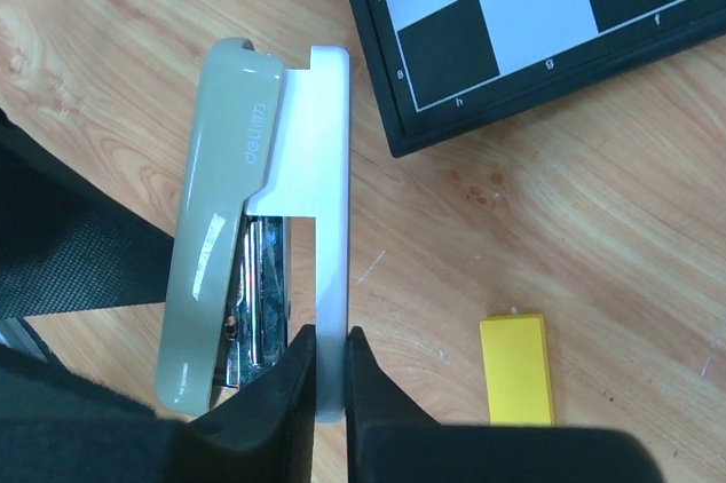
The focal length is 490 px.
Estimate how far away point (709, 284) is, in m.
0.183
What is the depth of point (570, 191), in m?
0.201
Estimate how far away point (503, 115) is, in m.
0.191
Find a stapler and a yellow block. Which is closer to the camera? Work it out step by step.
Stapler: pixel (266, 176), depth ≈ 12.4 cm
Yellow block: pixel (511, 334), depth ≈ 20.5 cm
Comparison: 12.4 < 20.5
Answer: stapler
